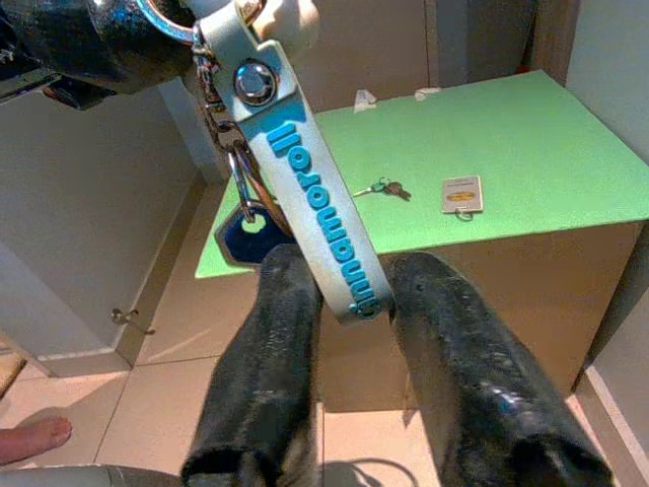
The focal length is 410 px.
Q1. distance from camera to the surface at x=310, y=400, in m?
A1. 0.06 m.

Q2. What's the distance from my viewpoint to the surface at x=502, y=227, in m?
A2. 0.50 m.

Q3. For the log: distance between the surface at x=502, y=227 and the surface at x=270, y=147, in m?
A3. 0.47 m.

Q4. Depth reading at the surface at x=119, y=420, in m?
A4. 0.99 m.

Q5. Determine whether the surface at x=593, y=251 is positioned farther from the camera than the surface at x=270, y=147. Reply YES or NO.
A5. YES.

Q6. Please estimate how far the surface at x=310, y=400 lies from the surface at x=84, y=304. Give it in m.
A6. 1.14 m.

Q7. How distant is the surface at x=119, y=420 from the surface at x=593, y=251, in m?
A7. 1.06 m.

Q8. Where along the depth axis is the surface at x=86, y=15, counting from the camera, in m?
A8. 0.09 m.

